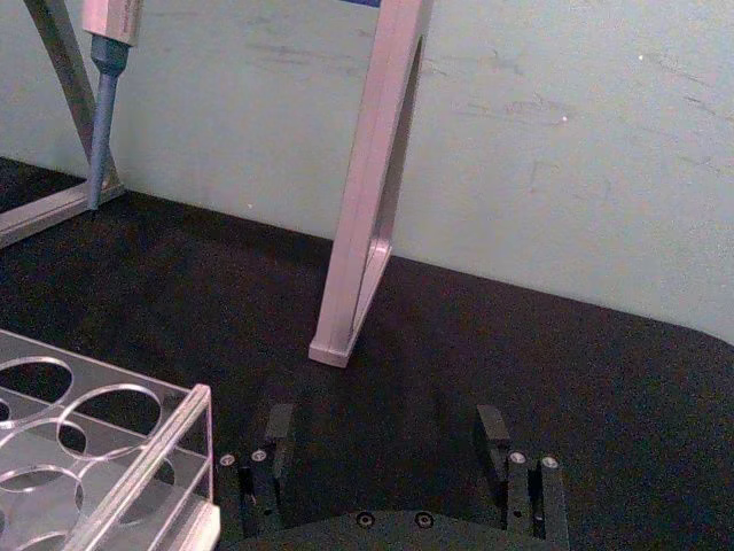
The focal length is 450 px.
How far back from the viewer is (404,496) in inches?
8.91

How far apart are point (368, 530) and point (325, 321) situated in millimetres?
193

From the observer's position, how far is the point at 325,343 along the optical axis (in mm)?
292

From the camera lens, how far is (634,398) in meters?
0.319

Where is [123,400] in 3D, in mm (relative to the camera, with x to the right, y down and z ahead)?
(-133, 68, 247)

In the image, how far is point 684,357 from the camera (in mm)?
374

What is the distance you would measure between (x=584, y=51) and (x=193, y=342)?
13.85 inches

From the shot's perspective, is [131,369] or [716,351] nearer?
[131,369]

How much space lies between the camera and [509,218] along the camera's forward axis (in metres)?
0.409

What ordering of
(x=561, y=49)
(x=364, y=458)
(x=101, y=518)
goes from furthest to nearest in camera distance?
(x=561, y=49)
(x=364, y=458)
(x=101, y=518)

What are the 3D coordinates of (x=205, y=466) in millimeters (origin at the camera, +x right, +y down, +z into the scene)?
(-61, 74, 174)

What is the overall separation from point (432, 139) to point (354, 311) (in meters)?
0.188

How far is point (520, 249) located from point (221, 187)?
299mm

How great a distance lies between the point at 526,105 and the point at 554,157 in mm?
50

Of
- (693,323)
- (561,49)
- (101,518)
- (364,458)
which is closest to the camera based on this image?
(101,518)

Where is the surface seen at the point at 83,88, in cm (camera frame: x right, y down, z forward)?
(-24.0, -15.9, 38.1)

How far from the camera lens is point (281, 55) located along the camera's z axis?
1.267 ft

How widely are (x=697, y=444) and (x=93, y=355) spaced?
0.384 metres

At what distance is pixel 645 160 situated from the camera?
36.4 centimetres

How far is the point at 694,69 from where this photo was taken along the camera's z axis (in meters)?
0.329

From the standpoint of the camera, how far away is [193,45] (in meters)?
0.397

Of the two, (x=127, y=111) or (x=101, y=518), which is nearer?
(x=101, y=518)

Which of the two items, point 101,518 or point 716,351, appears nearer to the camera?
point 101,518
